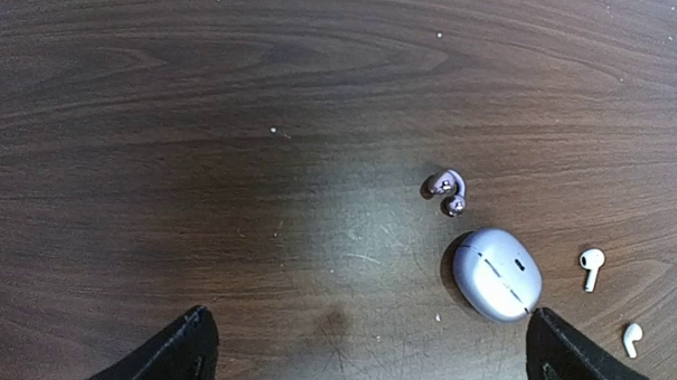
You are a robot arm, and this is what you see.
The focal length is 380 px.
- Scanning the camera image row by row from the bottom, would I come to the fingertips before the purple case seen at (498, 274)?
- Yes.
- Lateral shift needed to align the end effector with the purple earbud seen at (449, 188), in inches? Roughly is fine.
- Roughly 2 inches right for the purple earbud seen at (449, 188).
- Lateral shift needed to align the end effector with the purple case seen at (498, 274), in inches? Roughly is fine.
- Roughly 3 inches right for the purple case seen at (498, 274).
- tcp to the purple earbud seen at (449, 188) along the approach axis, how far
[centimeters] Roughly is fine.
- 13 centimeters ahead.
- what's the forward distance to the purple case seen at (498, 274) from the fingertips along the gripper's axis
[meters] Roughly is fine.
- I'd say 0.09 meters.
